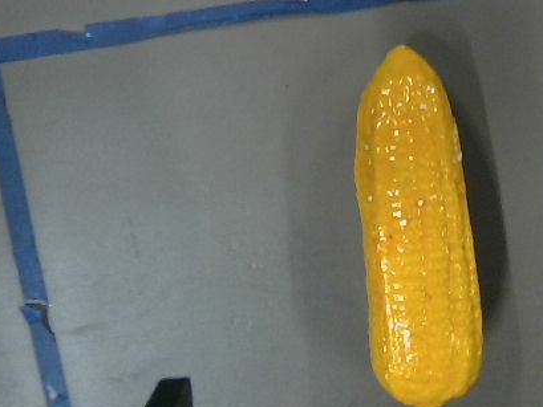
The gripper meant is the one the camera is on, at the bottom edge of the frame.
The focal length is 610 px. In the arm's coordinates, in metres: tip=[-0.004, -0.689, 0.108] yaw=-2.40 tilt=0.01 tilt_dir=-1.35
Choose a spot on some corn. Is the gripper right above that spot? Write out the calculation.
Corn: at (425, 338)
Where the gripper would land: (353, 290)
Gap right in the image ≈ 0.024 m
Gap up in the image ≈ -0.007 m
Image right, in the arm's axes = (cos(yaw), sin(yaw)) = (cos(-2.40), sin(-2.40)) = (-0.737, -0.675)
Image up, in the arm's axes = (-sin(yaw), cos(yaw)) = (0.675, -0.737)
Move = gap right × image right + gap up × image up = 0.024 × (-0.737, -0.675) + (-0.007) × (0.675, -0.737) = (-0.022, -0.011) m
Goal = tip + move = (-0.004, -0.689) + (-0.022, -0.011) = (-0.026, -0.700) m
Length of the move = √((-0.022)² + (-0.011)²) = 0.025 m
Lined up (within 0.02 m)? 0.025 ≥ 0.02, so no
